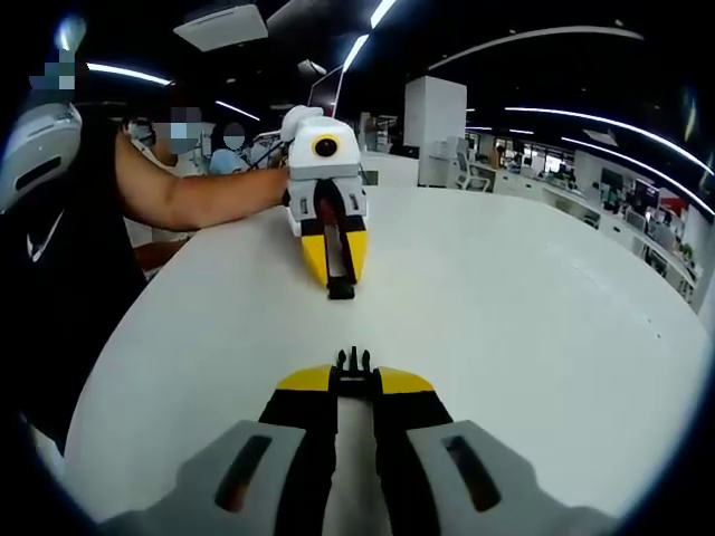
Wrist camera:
Q1. Point (218, 199) is further than point (522, 333) by how much? Give it in inches. Reply in plain English.
A1. About 6.7 in further away.

Q2. How far is point (536, 213) from me, looking through this camera? Give it in inches. Reply in plain English.
A2. The camera is 21.4 in from point (536, 213).

Q3. How far away from the viewer does point (383, 181) sit? Give it in inches. Reply in plain English.
A3. Approximately 81.0 in.

